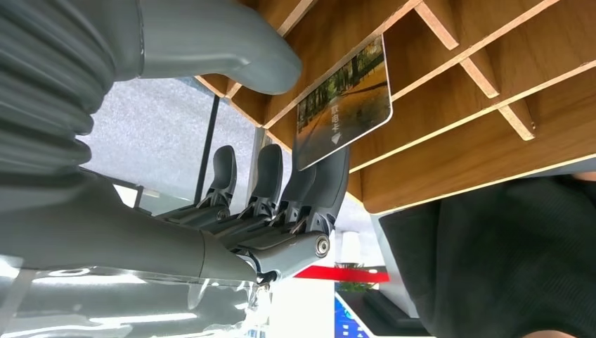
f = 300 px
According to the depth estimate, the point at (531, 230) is 585 millimetres from the camera.
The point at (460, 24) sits 109 millimetres from the camera.
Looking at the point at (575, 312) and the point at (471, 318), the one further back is the point at (471, 318).
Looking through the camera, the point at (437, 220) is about 699 millimetres away.
